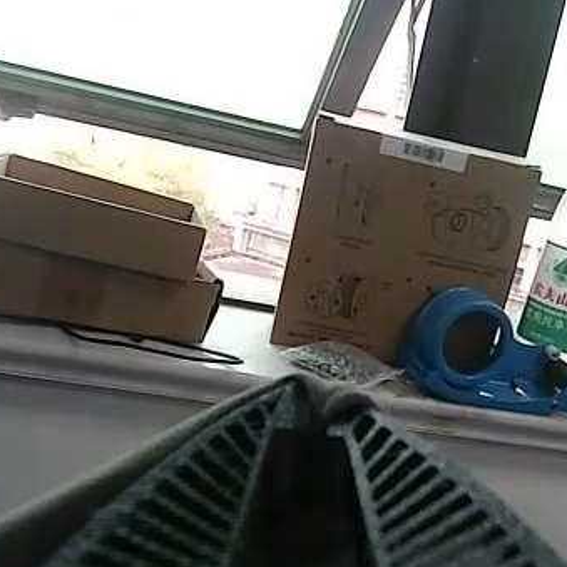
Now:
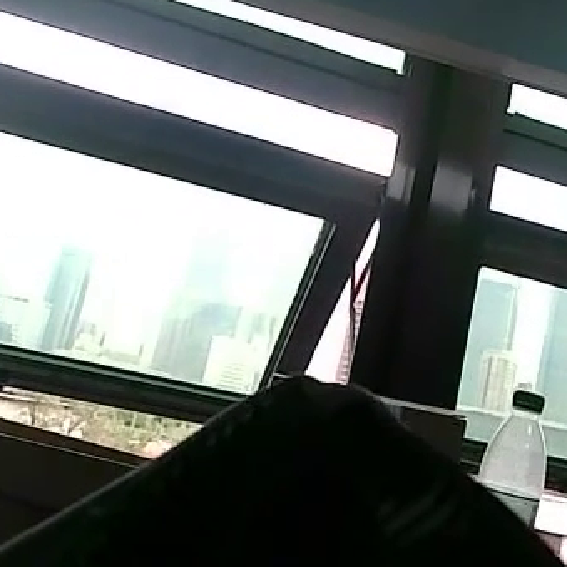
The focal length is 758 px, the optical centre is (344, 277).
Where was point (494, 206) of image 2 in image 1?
out of view
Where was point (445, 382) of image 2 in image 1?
[518, 124]
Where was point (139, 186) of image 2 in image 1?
out of view
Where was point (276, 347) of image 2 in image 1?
[324, 77]
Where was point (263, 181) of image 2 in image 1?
out of view
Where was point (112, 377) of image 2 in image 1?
[149, 105]
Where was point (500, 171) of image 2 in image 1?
out of view
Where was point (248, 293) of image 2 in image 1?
[292, 13]
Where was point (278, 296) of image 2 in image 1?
[327, 17]
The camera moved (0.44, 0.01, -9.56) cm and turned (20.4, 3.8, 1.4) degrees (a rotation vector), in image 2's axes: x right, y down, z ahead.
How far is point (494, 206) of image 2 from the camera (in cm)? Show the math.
In image 1: out of view, so can't triangulate
Depth by eye ≈ 101.9 cm
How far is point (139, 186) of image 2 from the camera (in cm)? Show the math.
In image 1: out of view, so can't triangulate
Depth by eye ≈ 94.1 cm
